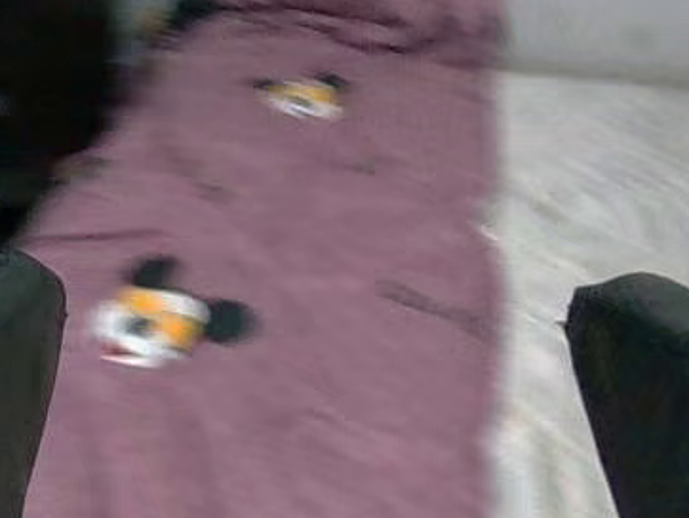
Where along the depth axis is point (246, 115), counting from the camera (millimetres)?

approximately 936 millimetres

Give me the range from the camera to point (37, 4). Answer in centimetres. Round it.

approximately 96 centimetres

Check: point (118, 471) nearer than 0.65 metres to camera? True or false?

true

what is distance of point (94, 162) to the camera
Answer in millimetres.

approximately 831 millimetres

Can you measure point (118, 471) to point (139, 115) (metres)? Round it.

approximately 0.54 metres

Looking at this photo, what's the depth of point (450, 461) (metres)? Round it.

approximately 0.53 metres

